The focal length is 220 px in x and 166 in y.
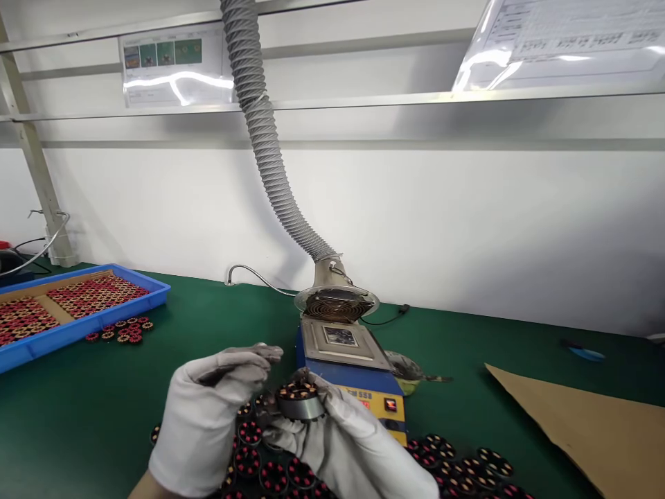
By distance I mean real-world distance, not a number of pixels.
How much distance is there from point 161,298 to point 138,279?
0.18 m

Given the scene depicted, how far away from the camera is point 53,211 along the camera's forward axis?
0.53 m

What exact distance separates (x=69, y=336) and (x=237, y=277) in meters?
0.56

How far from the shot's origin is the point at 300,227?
2.102 feet

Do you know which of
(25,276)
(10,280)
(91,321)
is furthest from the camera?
(25,276)

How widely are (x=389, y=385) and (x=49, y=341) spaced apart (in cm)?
65.2

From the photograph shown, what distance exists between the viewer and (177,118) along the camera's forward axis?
1.810 feet

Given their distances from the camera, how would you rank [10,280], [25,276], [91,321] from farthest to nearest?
[25,276] > [10,280] > [91,321]

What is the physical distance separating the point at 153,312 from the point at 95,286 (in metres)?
0.29

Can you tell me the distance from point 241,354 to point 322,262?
0.50 meters

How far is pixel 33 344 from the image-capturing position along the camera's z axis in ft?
0.79

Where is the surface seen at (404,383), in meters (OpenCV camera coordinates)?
(0.121, 0.328, 0.485)

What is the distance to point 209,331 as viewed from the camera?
498 millimetres

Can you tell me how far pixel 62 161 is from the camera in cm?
54.0

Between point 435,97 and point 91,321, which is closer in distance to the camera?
point 91,321

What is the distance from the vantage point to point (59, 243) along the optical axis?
1.912 ft

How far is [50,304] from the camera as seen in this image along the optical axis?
1.254ft

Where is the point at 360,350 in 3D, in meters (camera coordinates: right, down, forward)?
(0.046, 0.248, 0.455)

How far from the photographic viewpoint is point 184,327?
48.3 cm

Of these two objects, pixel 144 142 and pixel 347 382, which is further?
pixel 144 142

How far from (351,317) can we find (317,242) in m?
0.27

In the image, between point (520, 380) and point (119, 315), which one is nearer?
point (119, 315)

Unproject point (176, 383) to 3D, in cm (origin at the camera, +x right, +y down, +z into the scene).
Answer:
(-11.3, 13.8, 13.5)
